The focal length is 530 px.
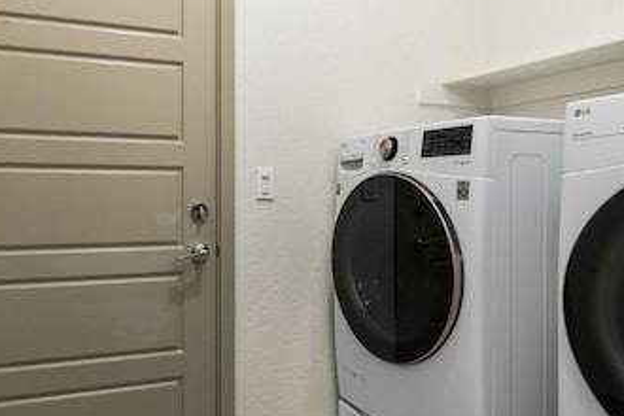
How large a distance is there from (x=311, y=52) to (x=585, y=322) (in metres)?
1.25

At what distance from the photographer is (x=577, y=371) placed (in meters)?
1.24

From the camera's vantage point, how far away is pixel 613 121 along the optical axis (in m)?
1.18

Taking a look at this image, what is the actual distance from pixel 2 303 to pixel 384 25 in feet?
5.61

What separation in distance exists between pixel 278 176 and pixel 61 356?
3.12 feet

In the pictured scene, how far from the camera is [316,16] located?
1993 mm

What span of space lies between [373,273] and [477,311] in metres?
0.41

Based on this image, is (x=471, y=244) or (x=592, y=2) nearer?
(x=471, y=244)

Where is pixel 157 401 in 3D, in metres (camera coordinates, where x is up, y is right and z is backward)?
(-0.65, -0.52, -1.73)

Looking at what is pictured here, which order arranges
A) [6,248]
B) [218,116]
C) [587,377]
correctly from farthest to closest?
[218,116] > [6,248] > [587,377]

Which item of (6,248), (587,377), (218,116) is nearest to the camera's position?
(587,377)

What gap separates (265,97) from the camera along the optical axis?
190 centimetres

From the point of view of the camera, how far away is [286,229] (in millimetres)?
1957

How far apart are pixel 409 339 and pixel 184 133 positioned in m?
0.96

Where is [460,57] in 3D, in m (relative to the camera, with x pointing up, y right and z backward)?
(0.63, 0.60, -2.35)

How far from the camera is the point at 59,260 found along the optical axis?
61.1 inches

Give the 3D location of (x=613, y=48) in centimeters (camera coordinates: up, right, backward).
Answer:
(50, 91, -183)

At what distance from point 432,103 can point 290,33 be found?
0.68 metres

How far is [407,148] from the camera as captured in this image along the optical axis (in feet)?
5.48

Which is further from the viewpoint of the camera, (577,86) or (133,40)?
(577,86)

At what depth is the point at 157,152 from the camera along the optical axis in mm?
1705

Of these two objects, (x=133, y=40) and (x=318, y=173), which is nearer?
(x=133, y=40)

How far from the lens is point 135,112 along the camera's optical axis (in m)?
1.66
